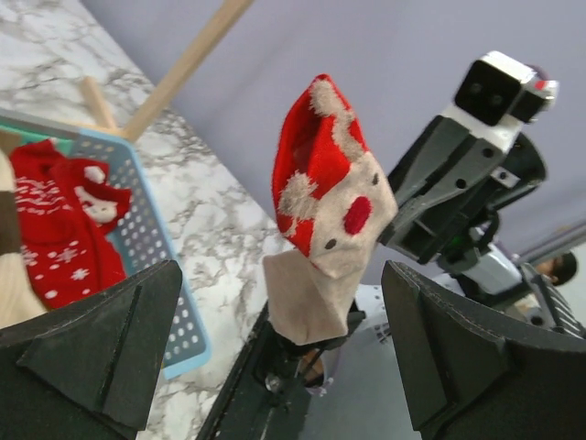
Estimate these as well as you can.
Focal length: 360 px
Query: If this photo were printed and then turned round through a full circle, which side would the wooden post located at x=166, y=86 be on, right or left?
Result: left
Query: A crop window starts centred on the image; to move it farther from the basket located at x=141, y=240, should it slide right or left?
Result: right
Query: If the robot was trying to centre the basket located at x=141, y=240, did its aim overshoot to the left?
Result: no
